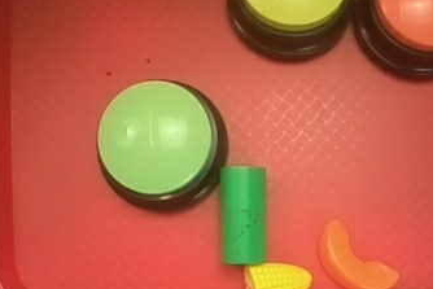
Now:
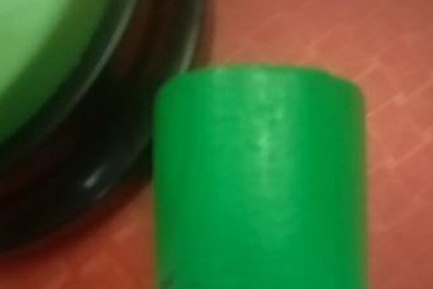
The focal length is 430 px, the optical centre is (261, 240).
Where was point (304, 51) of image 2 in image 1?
[249, 135]
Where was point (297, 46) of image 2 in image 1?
[247, 134]
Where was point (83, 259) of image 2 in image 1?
[206, 200]
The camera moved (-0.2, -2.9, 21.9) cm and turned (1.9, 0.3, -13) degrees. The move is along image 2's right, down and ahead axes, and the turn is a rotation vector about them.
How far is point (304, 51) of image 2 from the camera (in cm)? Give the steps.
Same point in image 1: (249, 135)
Lens distortion: small
Without the rotation = (249, 135) rotated by (-1.9, -0.3, 13) degrees = (269, 150)
Parallax in y = 150 - 51 = 99 px
Pixels from centre = 150 - 240 = -90 px
Depth = (focal length * move down - pixels from centre * move ahead) / parallax = (430 * (-2.9) - (-90) * 21.9) / 99 = (-1247 - (-1971)) / 99 = 724 / 99 = 7.3 cm
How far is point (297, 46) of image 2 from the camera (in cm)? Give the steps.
Same point in image 1: (247, 134)
Lens distortion: small
Without the rotation = (247, 134) rotated by (-1.9, -0.3, 13) degrees = (267, 148)
Parallax in y = 148 - 46 = 102 px
Pixels from centre = 148 - 240 = -92 px
Depth = (focal length * move down - pixels from centre * move ahead) / parallax = (430 * (-2.9) - (-92) * 21.9) / 102 = (-1247 - (-2014.8)) / 102 = 767.8 / 102 = 7.5 cm
